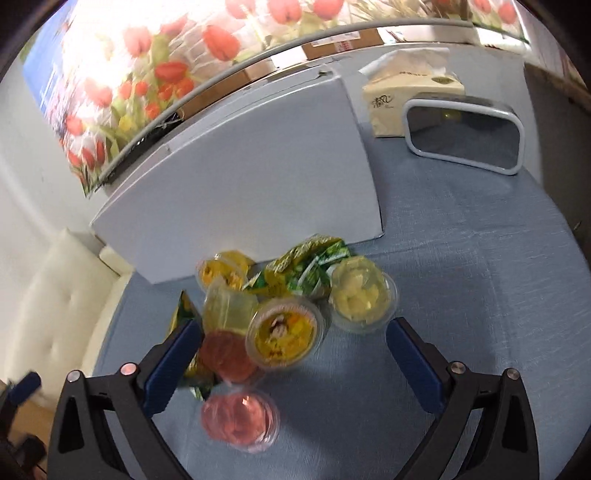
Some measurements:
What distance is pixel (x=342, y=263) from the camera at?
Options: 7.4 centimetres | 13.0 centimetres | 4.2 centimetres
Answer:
13.0 centimetres
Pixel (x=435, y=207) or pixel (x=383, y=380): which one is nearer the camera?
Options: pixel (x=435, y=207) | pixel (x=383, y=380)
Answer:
pixel (x=383, y=380)
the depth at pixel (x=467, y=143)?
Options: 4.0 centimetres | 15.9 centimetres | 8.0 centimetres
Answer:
15.9 centimetres
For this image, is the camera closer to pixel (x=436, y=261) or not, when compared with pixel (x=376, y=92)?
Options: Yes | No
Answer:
Yes
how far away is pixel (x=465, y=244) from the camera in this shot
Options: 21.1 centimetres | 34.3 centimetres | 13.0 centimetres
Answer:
13.0 centimetres
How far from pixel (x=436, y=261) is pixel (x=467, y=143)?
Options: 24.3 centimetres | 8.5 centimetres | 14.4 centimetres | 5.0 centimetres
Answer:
14.4 centimetres
